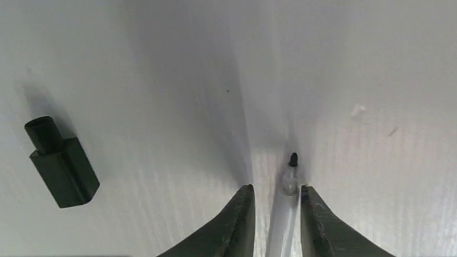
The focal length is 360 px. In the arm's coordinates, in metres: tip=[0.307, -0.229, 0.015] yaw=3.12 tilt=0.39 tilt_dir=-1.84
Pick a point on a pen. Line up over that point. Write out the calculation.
Pen: pixel (285, 207)
Where the gripper would land: (276, 186)
Gap right in the picture ≈ 0.003 m
Gap up in the picture ≈ -0.012 m
Picture right, in the arm's axes = (cos(yaw), sin(yaw)) = (cos(3.12), sin(3.12)) = (-1.000, 0.022)
Picture up, in the arm's axes = (-sin(yaw), cos(yaw)) = (-0.022, -1.000)
Move = gap right × picture right + gap up × picture up = 0.003 × (-1.000, 0.022) + (-0.012) × (-0.022, -1.000) = (-0.003, 0.012) m
Goal = tip + move = (0.307, -0.229) + (-0.003, 0.012) = (0.304, -0.217) m
Length of the move = √((-0.003)² + 0.012²) = 0.012 m
Lined up already (within 0.02 m)? 0.012 < 0.02, so yes
